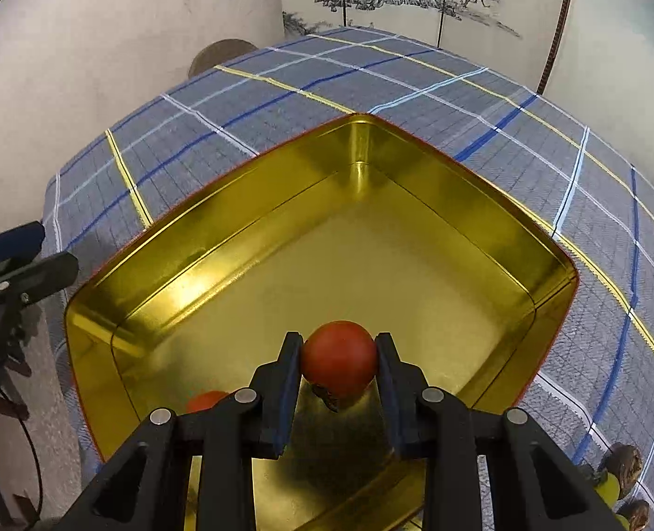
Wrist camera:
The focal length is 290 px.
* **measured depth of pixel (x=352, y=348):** 101 mm
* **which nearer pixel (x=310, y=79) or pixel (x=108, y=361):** pixel (x=108, y=361)
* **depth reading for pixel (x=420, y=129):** 245 mm
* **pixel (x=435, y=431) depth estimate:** 62 mm
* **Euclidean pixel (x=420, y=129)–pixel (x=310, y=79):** 174 mm
